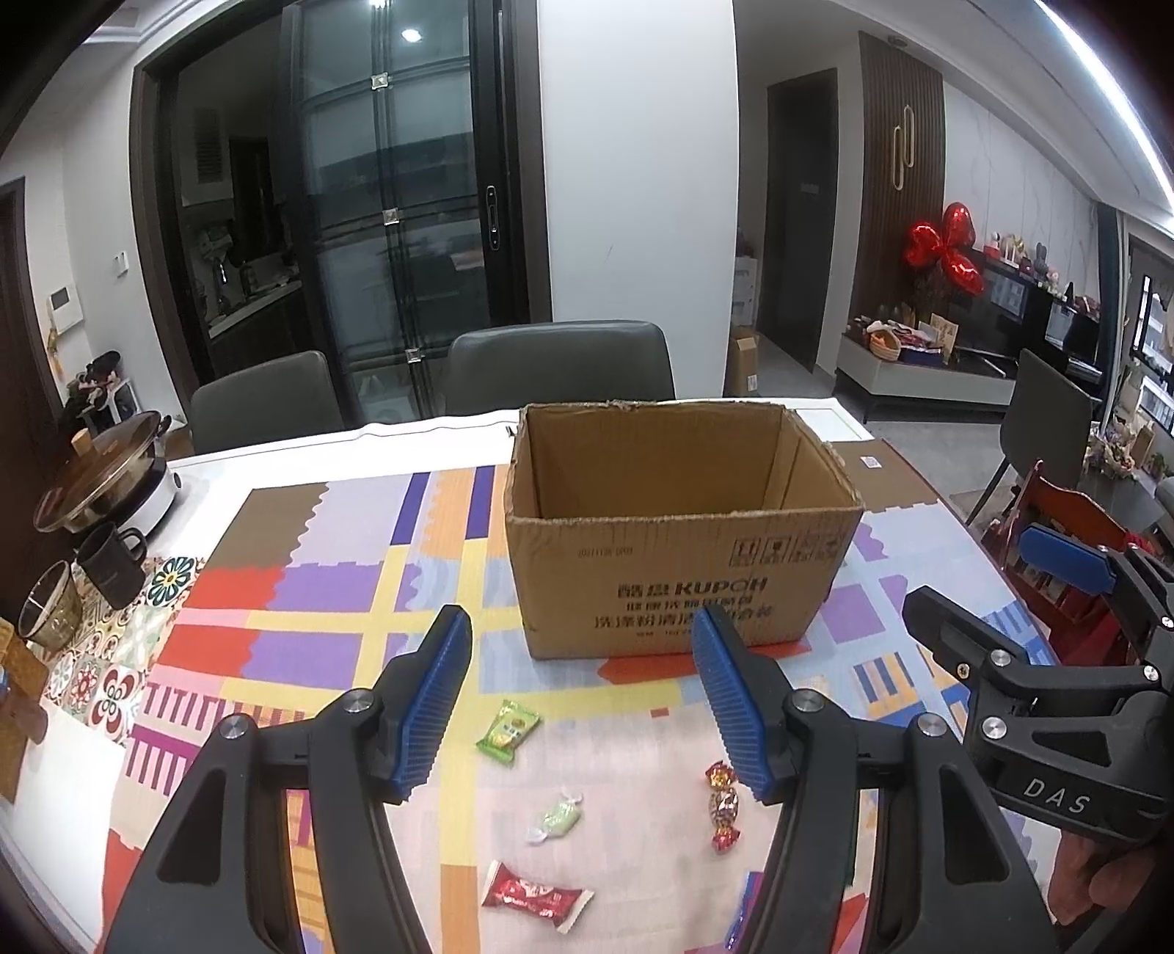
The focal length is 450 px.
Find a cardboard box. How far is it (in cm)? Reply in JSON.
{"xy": [609, 551], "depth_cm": 26.9}
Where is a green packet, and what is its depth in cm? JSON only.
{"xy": [515, 723], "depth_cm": 29.8}
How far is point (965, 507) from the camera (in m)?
1.550
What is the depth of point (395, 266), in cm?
128.6
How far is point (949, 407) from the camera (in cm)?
209.7
